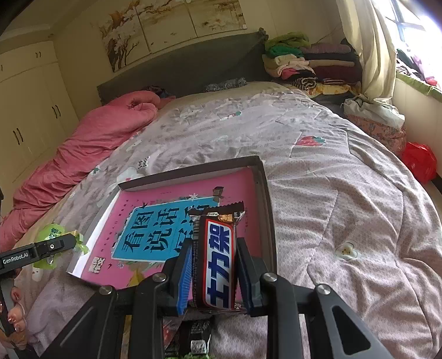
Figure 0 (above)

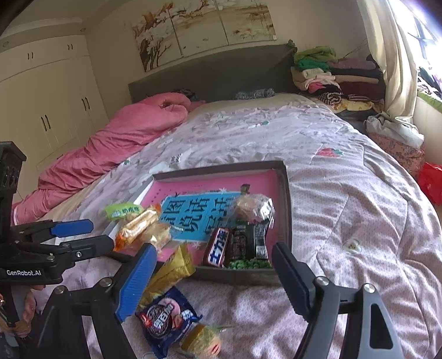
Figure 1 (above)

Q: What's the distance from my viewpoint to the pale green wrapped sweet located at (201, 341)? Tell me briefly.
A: 4.5 in or so.
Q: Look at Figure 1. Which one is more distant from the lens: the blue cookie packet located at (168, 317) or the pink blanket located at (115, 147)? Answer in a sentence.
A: I'd go with the pink blanket.
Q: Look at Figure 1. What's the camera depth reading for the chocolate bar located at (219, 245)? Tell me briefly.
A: Approximately 8.0 in.
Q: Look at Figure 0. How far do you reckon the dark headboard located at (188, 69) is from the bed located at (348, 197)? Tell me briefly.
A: approx 79.3 in
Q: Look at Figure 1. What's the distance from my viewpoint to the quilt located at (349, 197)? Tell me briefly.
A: Around 9.2 in.
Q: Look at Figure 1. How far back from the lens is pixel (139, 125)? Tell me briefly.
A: Somewhere near 30.4 in.
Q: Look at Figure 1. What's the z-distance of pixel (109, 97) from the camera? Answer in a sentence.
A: Its depth is about 89.3 in.
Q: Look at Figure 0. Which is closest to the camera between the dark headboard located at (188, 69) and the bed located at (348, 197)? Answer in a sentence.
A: The closer one is the bed.
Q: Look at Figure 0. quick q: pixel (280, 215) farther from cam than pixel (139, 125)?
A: Nope.
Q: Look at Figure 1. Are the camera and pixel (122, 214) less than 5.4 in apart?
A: Nope.
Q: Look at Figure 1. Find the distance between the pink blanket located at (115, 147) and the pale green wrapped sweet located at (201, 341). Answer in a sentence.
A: I'd say 32.3 in.
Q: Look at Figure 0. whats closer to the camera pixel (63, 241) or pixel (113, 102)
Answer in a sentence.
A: The closer one is pixel (63, 241).
